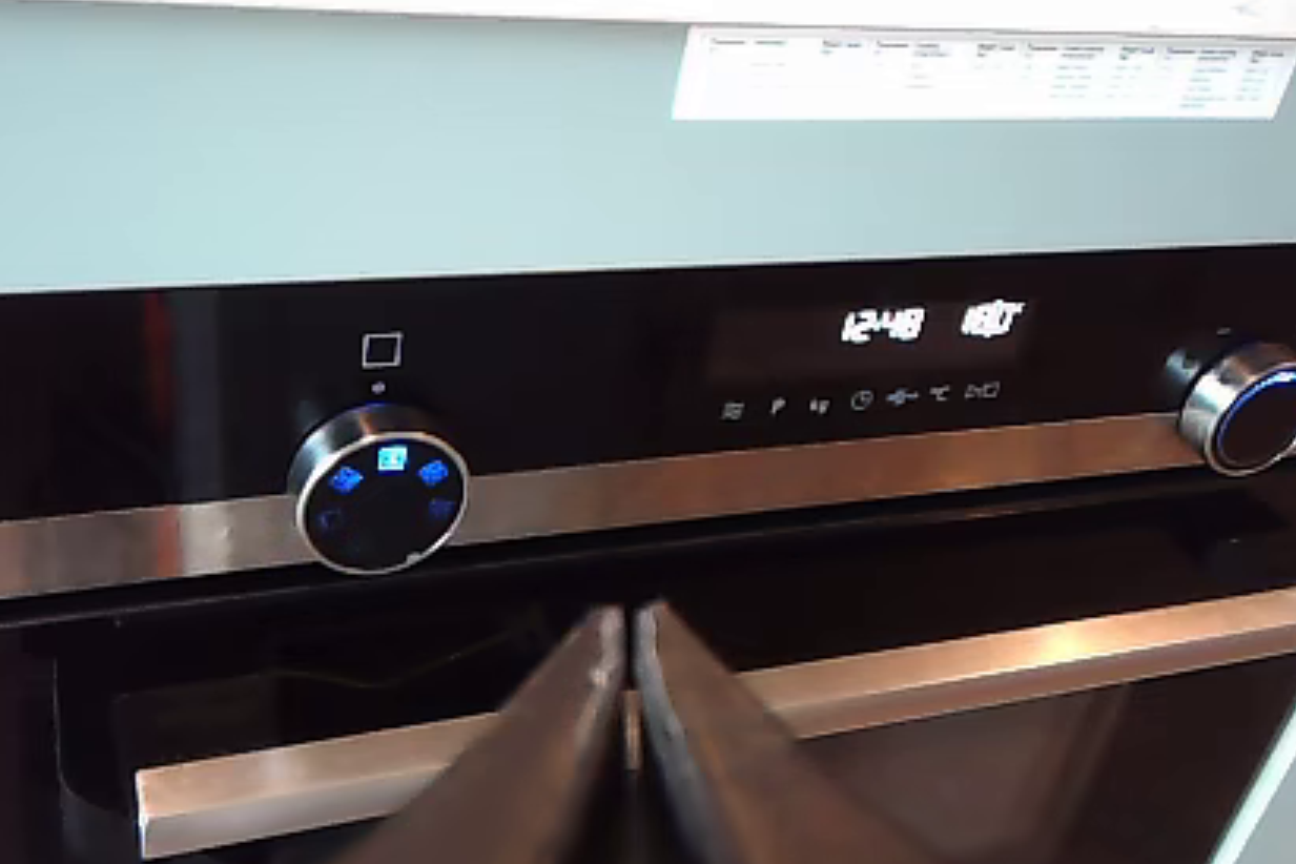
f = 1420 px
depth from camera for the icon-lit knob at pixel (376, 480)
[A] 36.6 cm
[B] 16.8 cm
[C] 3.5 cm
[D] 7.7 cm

A

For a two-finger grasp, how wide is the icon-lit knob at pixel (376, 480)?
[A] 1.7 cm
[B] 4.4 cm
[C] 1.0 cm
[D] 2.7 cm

B

